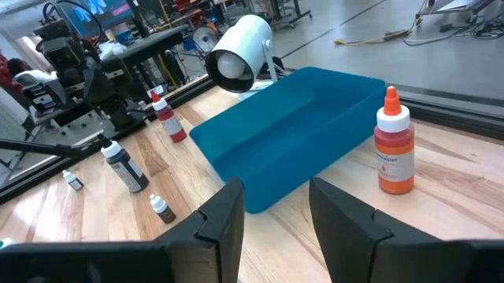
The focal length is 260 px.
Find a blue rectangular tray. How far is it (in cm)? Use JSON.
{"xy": [279, 137], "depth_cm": 44.3}
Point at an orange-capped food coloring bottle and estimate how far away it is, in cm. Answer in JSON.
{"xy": [394, 130], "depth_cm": 23.1}
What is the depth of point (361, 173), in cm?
31.5
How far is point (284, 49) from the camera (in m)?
3.722
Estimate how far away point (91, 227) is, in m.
0.411
